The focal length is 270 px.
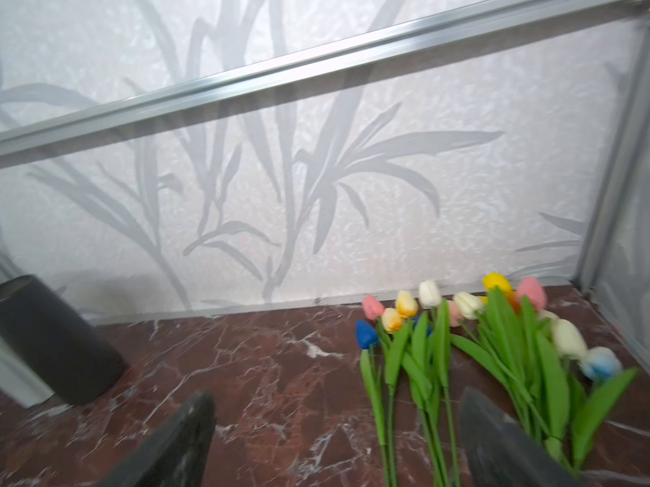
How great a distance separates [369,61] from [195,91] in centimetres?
24.3

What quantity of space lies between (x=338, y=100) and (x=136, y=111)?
30.1cm

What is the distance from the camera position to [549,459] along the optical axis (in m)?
0.061

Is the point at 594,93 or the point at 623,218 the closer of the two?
the point at 594,93

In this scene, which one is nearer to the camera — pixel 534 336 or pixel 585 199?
pixel 534 336

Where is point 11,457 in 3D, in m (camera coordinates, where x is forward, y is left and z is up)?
(0.439, 0.488, -0.312)

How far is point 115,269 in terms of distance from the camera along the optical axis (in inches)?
25.21

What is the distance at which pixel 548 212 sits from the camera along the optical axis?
1.442ft

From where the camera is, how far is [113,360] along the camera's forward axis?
1.687 ft

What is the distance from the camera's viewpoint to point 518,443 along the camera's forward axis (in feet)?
0.215

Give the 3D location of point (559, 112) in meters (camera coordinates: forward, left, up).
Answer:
(0.370, -0.325, 0.171)

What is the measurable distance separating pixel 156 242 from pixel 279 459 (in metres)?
0.459

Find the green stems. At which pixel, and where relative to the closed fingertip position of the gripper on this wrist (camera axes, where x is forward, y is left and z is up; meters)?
[418, 401], offset (0.250, -0.117, -0.137)

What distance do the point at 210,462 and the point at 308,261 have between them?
32.7cm

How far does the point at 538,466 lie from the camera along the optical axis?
59 mm

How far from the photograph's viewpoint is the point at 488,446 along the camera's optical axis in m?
0.075

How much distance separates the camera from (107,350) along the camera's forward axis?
51.0 cm

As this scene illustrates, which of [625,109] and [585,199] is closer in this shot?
[625,109]
